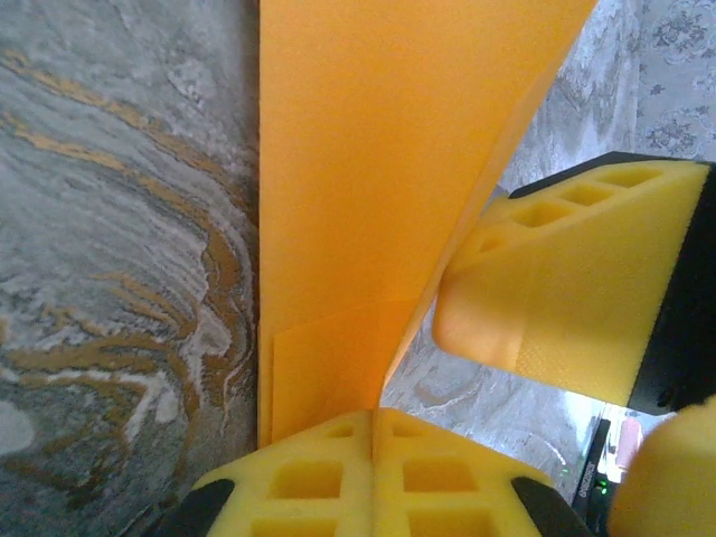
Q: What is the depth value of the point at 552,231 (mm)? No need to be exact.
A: I'd estimate 79 millimetres.
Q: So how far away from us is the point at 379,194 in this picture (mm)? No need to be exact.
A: 88 millimetres or so.
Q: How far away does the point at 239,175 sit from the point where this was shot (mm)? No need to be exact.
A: 71 millimetres from the camera.
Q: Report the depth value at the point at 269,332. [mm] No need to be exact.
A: Looks like 77 millimetres.
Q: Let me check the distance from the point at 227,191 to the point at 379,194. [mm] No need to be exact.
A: About 31 millimetres.
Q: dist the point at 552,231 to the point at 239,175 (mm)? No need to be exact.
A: Around 55 millimetres.
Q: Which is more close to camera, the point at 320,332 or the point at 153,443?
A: The point at 153,443 is closest.
